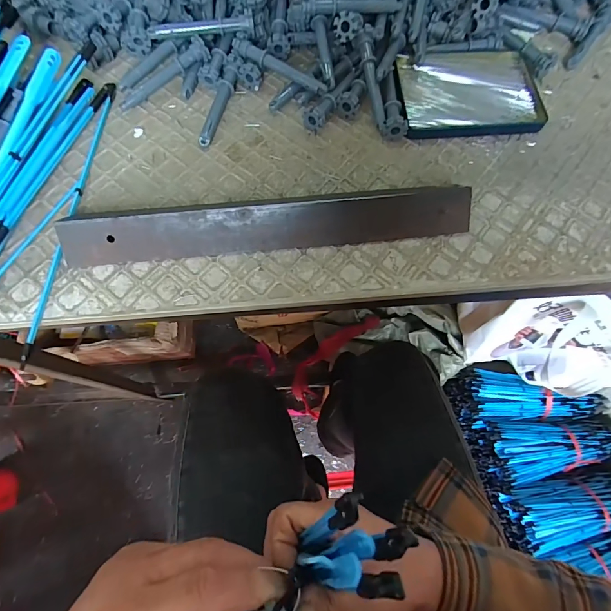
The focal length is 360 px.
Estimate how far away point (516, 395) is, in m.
0.81
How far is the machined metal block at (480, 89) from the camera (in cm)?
33.8
